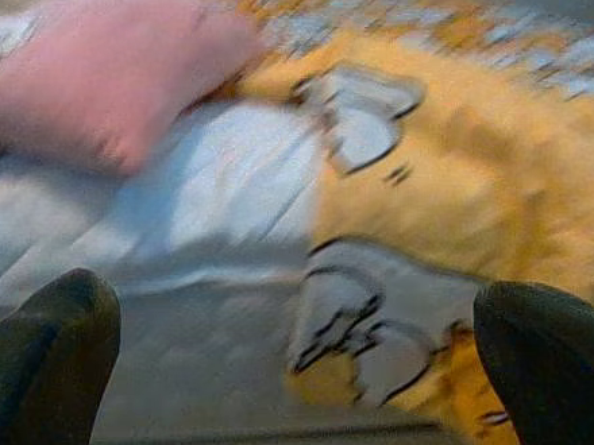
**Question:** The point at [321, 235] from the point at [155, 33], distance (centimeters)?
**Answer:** About 26.3 cm

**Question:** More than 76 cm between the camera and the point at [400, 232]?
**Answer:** No

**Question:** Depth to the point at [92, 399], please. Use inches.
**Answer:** About 3.3 in

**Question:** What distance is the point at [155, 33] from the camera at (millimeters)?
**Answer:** About 553 mm

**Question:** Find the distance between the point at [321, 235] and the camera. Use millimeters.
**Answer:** About 516 mm

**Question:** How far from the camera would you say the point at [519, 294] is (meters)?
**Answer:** About 0.095 m

